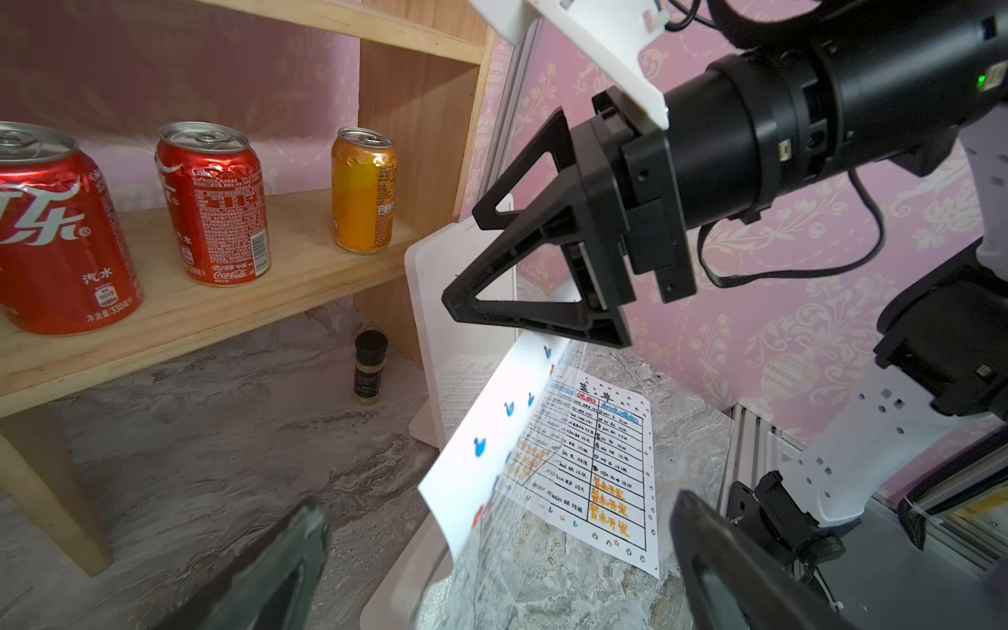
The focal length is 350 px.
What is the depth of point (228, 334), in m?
0.290
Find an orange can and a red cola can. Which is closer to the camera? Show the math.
Orange can: at (365, 163), depth ≈ 34.7 cm
Red cola can: at (205, 158), depth ≈ 25.1 cm
Depths: 25.1 < 34.7
Closer: red cola can
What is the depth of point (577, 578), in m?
0.416
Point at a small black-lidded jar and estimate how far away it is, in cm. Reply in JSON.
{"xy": [373, 342], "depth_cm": 46.5}
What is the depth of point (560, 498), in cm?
48.6
